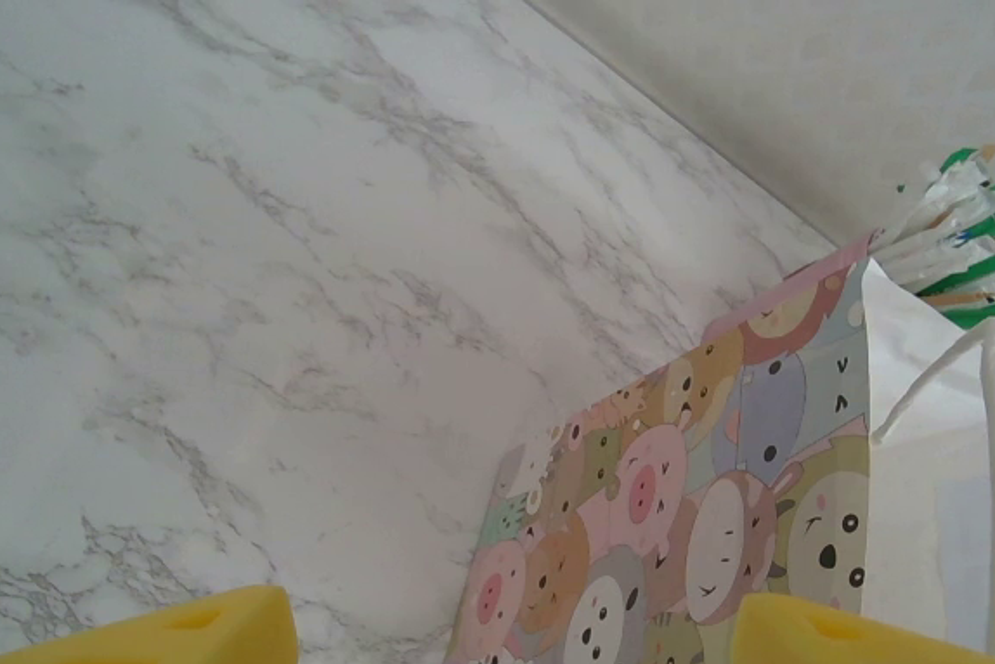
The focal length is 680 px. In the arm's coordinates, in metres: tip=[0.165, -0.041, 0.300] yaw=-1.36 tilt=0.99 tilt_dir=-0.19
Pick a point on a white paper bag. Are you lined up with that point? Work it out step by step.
White paper bag: at (685, 590)
Where the gripper would land if lowered straight down: (214, 657)
Offset right in the picture ~ 0.129 m
Offset up in the picture ~ 0.024 m
Picture right, in the arm's axes = (cos(yaw), sin(yaw)) = (cos(-1.36), sin(-1.36)) = (0.209, -0.978)
Picture up, in the arm's axes = (-sin(yaw), cos(yaw)) = (0.978, 0.209)
Move = offset right * picture right + offset up * picture up = 0.129 * (0.209, -0.978) + 0.024 * (0.978, 0.209) = (0.050, -0.121) m
New position = tip + move = (0.165, -0.041) + (0.050, -0.121) = (0.215, -0.162) m
Distance to move = sqrt(0.050**2 + (-0.121)**2) = 0.131 m
Lined up (within 0.02 m)? 0.131 >= 0.02, so no
